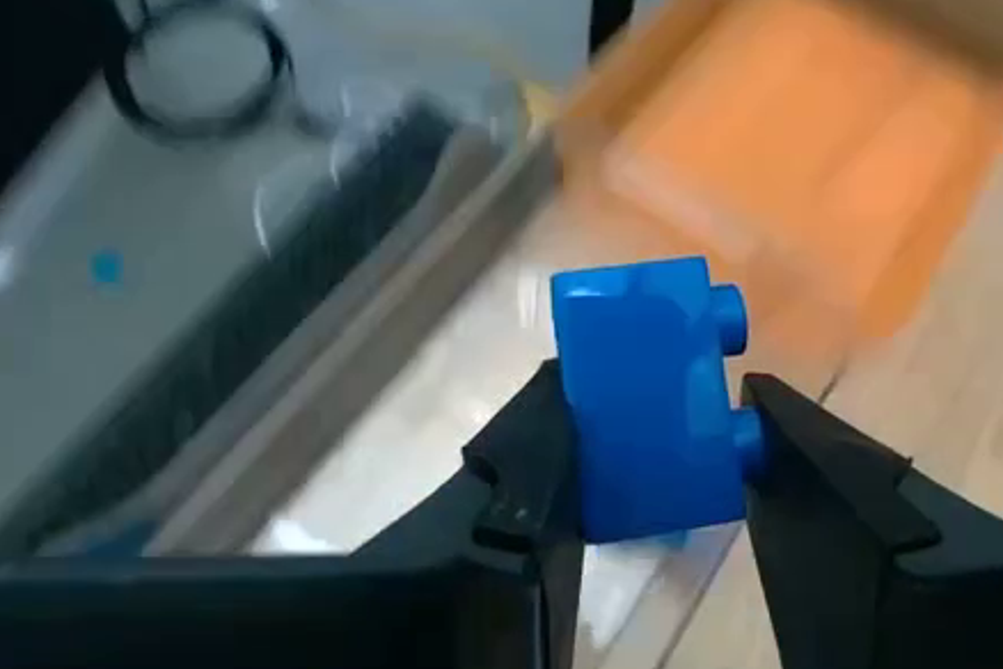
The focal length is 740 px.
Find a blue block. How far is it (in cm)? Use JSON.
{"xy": [649, 326], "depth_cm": 9.2}
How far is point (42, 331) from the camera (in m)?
1.139
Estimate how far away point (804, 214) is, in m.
0.402
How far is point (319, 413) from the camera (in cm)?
31.6
